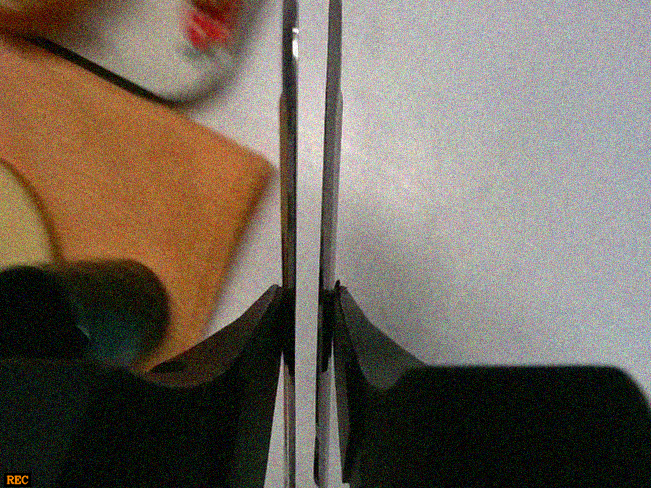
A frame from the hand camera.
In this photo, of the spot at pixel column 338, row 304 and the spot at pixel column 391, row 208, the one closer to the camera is the spot at pixel column 338, row 304.
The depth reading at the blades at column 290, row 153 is 28.7 cm.
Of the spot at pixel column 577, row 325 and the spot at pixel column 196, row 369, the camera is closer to the spot at pixel column 196, row 369.
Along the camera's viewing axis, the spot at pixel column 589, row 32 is 25.6 cm out.
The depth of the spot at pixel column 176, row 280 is 29.5 cm.
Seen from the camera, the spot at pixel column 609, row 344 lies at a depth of 26.8 cm.
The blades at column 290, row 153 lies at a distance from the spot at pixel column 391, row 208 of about 8.3 cm.
